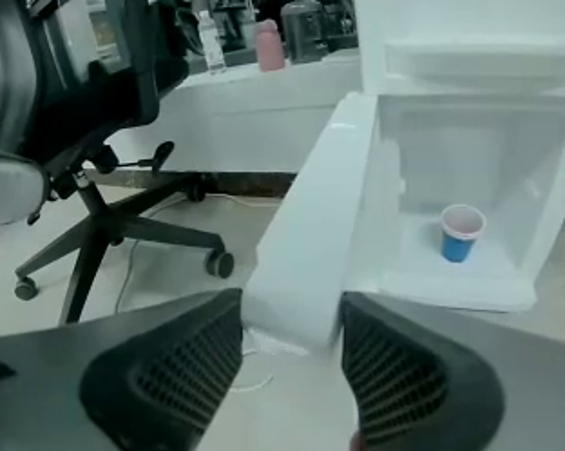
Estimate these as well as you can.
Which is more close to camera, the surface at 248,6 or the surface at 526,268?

the surface at 526,268

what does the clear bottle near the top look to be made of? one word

Plastic

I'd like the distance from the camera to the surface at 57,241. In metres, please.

roughly 0.638 m

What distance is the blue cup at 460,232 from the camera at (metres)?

roughly 0.412 m

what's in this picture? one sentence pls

A gripper's two dark fingers are at the edge of an open white door, with a blue cup inside the white compartment and an office chair to the left.

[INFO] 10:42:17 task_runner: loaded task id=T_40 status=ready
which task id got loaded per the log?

T_40

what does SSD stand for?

Solid-state drive

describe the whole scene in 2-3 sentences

It's an indoor space with a pale floor, seen from just behind a gripper with two dark ribbed fingers. A white compartment stands open on the right with a blue cup in it, and a black office chair on casters is on the left. A white ledge with assorted items on it runs along the back.

